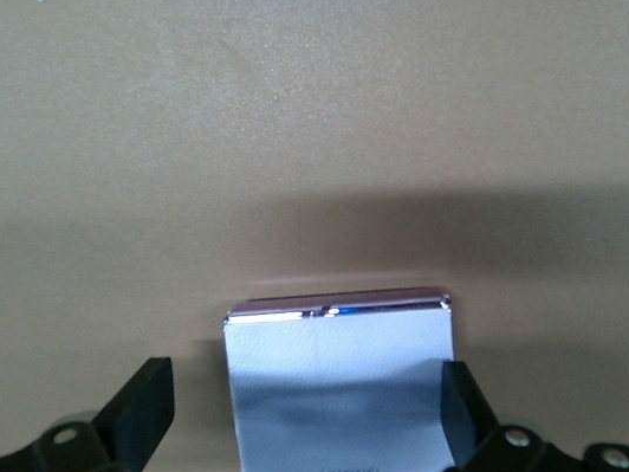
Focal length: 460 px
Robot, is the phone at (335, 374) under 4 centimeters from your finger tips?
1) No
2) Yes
2

